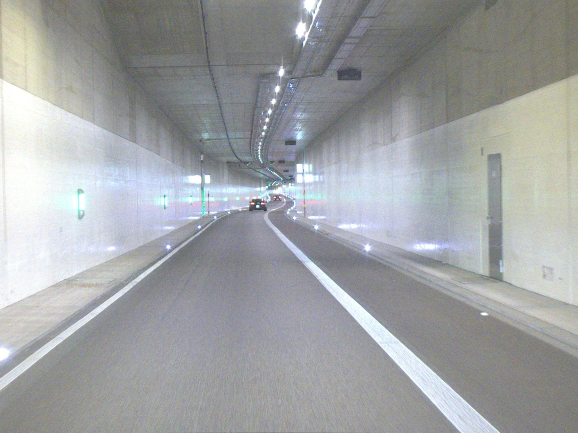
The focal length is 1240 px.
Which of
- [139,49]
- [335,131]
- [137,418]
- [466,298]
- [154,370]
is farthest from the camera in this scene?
[335,131]

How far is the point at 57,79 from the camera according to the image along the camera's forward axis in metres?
20.0

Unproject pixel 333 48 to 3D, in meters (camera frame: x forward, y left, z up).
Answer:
(29.51, -1.06, 3.97)

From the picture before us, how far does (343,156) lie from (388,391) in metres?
51.0

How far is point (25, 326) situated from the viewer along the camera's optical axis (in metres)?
14.4

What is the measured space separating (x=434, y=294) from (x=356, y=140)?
33027mm

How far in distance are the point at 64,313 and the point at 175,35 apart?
596 inches

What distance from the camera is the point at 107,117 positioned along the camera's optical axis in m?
26.7

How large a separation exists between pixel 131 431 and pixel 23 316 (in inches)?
308

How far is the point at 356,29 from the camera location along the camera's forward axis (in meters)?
25.7

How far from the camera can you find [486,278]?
22506 millimetres

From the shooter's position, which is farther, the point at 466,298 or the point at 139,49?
the point at 139,49

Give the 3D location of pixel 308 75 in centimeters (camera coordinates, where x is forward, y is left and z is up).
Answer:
(3422, -54, 388)

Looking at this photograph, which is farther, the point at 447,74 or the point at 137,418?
the point at 447,74

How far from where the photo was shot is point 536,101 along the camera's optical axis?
19.1 m

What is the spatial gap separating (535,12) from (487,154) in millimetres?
4609

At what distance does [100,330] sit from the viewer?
47.2ft

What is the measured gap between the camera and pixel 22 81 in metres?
17.0

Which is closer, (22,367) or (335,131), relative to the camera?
(22,367)

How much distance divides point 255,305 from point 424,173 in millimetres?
14950

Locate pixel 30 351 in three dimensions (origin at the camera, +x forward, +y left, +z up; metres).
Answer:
(12.17, 2.55, -1.33)

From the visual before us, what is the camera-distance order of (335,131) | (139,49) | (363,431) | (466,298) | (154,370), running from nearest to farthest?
(363,431) → (154,370) → (466,298) → (139,49) → (335,131)

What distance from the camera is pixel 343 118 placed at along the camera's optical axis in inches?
2223
